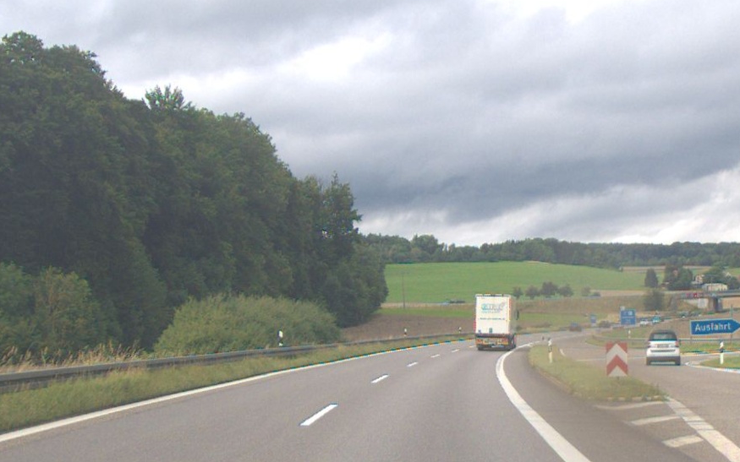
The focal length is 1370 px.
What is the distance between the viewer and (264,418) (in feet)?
77.2

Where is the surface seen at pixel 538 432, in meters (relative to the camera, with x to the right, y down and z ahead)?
(2.60, 2.96, 20.84)

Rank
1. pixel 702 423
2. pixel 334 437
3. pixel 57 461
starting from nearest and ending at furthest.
1. pixel 57 461
2. pixel 334 437
3. pixel 702 423

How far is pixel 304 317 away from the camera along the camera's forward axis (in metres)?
72.5

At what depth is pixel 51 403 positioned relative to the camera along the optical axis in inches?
900

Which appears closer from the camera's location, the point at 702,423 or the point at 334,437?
the point at 334,437

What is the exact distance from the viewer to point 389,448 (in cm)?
1802

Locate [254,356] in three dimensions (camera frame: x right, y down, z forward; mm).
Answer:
(-4018, 4175, 47706)

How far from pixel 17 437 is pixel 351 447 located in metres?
5.03

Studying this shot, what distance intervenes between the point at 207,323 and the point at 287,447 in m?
39.0

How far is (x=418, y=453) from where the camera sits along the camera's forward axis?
56.8 feet

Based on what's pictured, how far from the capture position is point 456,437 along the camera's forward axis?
20.0m

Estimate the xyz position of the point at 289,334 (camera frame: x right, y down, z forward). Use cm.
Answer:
(-367, 454, 6244)

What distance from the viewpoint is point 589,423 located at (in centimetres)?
2281

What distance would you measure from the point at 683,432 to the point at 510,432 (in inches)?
104

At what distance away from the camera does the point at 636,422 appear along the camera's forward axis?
74.7 feet

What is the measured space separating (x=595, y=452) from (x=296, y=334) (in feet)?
150

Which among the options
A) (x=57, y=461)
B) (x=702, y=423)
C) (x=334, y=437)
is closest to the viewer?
(x=57, y=461)

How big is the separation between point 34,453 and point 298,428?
530 cm

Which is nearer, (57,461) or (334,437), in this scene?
(57,461)

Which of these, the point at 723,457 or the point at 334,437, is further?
the point at 334,437

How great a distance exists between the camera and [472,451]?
17.6m

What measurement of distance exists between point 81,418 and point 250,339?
109 ft
